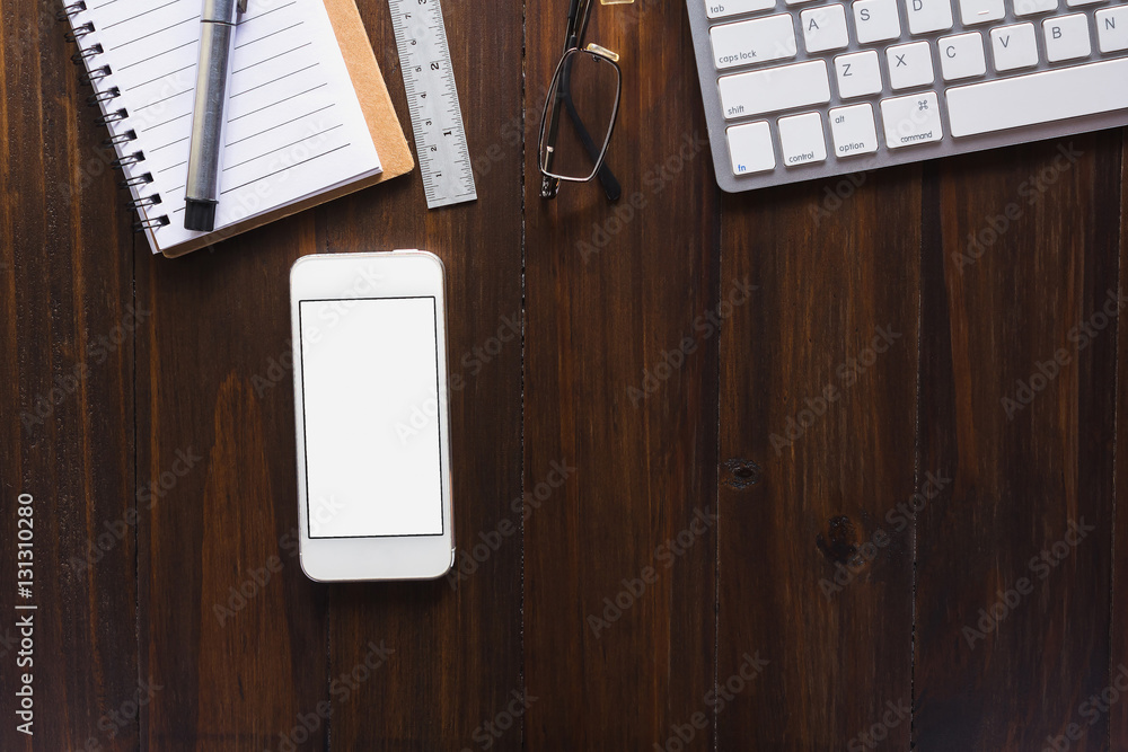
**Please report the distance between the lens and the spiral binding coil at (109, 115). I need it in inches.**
~11.2 in

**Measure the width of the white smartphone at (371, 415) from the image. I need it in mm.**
~59 mm

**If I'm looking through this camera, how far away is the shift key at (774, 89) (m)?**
~0.281 m

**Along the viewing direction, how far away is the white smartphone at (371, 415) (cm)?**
~28.5 cm

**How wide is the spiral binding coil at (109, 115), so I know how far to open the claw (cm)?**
~1.3 cm

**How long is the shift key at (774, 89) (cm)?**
~4.2 cm

